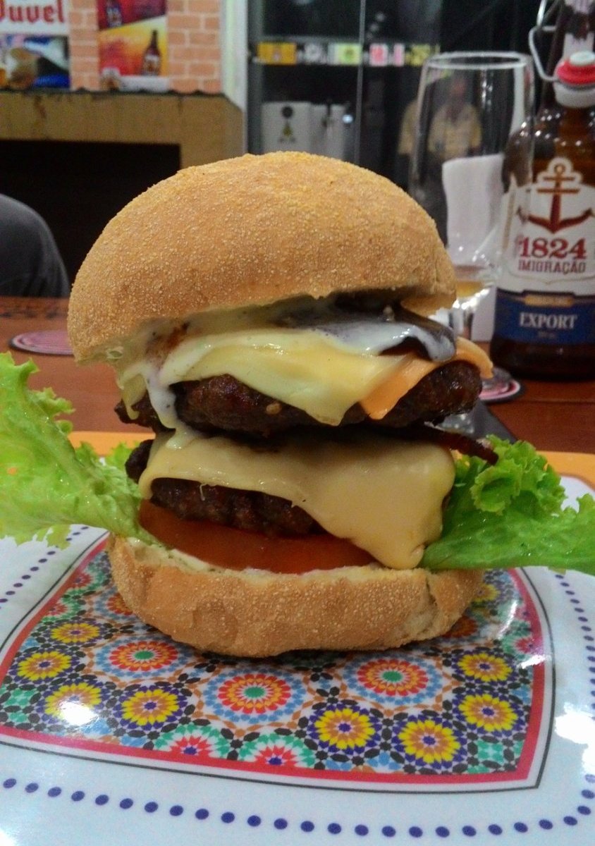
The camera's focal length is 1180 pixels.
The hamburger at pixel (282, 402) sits 31.9 cm from the camera.
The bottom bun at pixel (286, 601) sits 32.6 cm from the camera.
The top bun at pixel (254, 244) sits 31.4 cm from the camera.
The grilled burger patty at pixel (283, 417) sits 32.2 cm from the camera.
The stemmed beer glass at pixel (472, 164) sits 54.2 cm from the camera.
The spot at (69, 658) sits 32.8 cm from the camera.
